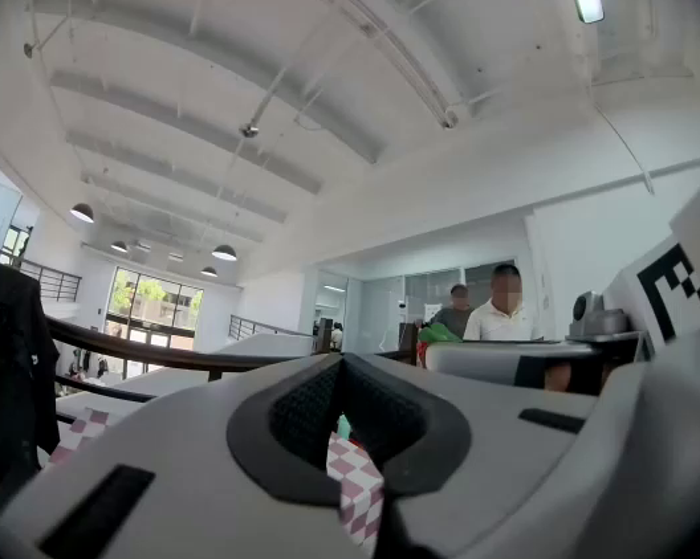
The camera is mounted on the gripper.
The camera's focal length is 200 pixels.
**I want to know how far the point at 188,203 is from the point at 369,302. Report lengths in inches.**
Estimated: 205.9in.

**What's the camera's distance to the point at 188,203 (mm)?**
3939mm.

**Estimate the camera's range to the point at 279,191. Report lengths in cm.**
It's about 384.7cm away.

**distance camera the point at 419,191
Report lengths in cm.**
I'd say 219.3cm.

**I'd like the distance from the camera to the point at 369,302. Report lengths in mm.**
4952mm from the camera.

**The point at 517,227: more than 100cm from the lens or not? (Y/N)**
Y.

